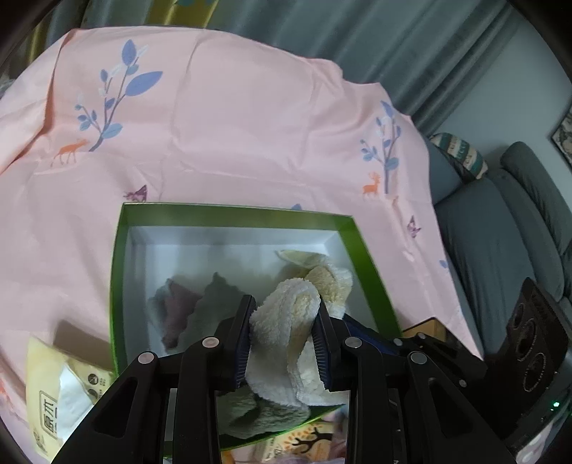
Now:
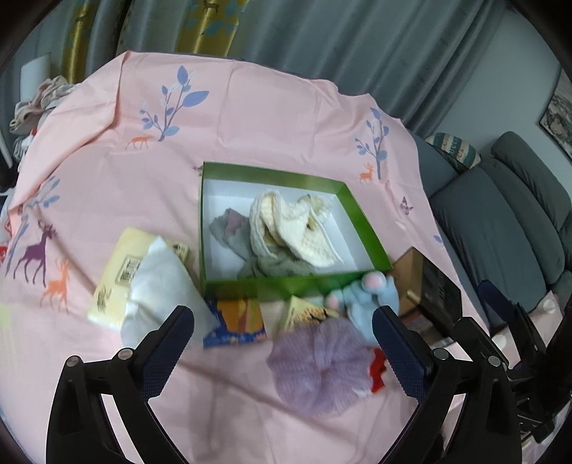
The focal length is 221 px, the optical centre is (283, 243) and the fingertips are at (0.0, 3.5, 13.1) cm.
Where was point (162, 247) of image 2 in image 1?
[74, 384]
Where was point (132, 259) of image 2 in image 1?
[46, 398]
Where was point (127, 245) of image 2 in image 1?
[36, 373]
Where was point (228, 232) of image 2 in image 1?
[169, 330]
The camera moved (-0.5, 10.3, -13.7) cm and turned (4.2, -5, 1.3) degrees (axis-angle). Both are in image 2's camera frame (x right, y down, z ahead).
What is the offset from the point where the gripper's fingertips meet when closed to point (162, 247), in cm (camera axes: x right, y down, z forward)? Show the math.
In image 1: (74, 384)
Lens distortion: too large to triangulate
Depth by eye ≈ 21.5 cm
Right of the camera ≈ -13.2 cm
Down from the camera ≈ 0.4 cm
Offset = (right, down, depth) − fingertips = (-13.2, 0.4, 21.5) − (0.0, 3.5, 13.1) = (-13.2, -3.1, 8.4) cm
If I closed now, would that point be between the fingertips? no
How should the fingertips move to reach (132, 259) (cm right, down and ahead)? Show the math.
In image 1: (46, 398)
Lens distortion: too large to triangulate
Depth by eye ≈ 19.3 cm
Right of the camera ≈ -16.0 cm
Down from the camera ≈ 1.6 cm
Offset = (right, down, depth) − fingertips = (-16.0, 1.6, 19.3) − (0.0, 3.5, 13.1) = (-16.0, -1.9, 6.2) cm
If I closed now, would that point be between the fingertips? no
